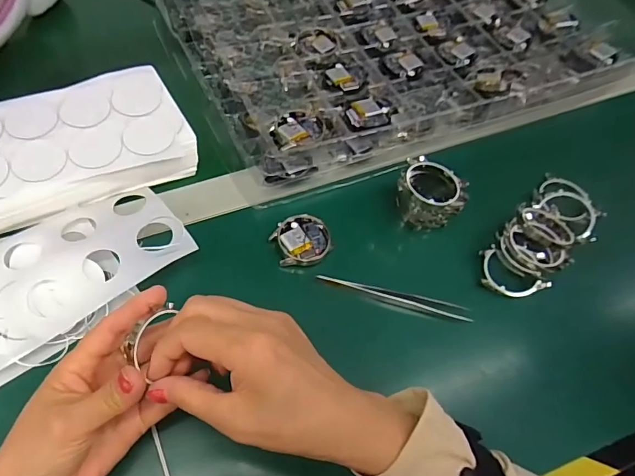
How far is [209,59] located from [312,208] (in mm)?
196

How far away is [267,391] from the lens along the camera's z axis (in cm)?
20.4

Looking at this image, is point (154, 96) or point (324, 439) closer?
point (324, 439)

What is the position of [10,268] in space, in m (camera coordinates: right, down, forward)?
(-0.237, 0.022, 0.298)

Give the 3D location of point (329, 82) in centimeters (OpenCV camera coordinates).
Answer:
(0.6, -15.4, 46.6)

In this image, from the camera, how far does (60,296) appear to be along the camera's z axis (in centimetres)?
29.4

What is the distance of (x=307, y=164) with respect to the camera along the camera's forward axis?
1.358ft

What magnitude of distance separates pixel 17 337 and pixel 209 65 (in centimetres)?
32.3

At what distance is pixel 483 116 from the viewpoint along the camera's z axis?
46.9 cm

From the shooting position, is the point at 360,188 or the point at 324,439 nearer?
the point at 324,439

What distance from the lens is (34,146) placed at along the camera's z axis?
340 millimetres

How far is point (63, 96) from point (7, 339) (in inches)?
8.82

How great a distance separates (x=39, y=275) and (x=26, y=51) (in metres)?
0.347

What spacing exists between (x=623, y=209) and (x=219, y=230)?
0.408 metres

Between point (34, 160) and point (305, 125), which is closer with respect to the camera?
point (34, 160)

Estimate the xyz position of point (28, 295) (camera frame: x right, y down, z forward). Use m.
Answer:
(-0.216, 0.042, 0.288)

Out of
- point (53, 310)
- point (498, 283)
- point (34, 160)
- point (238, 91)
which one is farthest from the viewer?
point (238, 91)

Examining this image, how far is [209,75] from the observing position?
0.444 m

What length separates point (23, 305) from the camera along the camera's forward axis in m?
0.284

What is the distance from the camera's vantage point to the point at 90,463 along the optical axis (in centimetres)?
21.9

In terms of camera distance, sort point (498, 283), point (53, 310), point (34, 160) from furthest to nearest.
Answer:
1. point (498, 283)
2. point (34, 160)
3. point (53, 310)

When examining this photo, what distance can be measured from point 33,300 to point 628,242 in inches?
22.00

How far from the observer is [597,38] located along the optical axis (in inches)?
21.77
